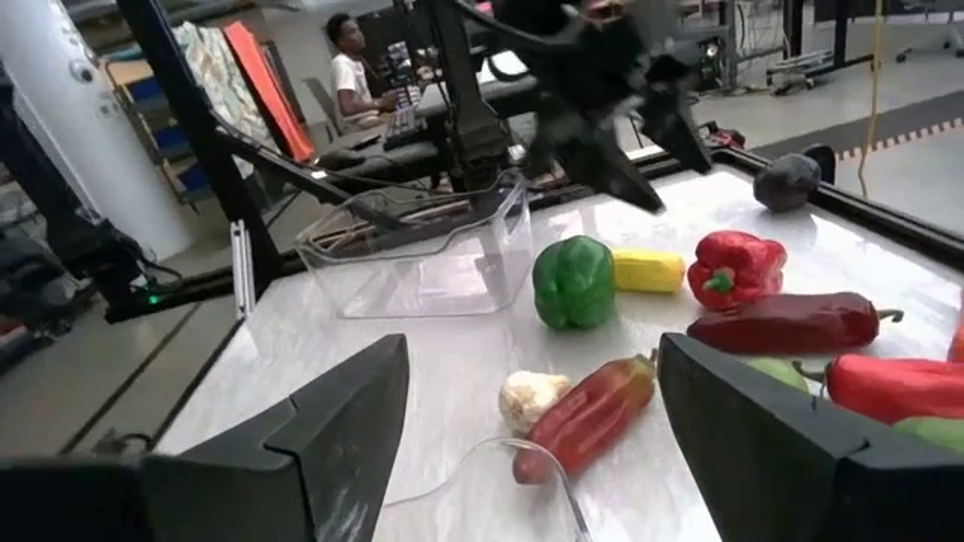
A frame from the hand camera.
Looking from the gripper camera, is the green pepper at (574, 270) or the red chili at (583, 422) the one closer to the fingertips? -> the red chili
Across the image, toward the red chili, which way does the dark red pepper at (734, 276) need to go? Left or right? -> left
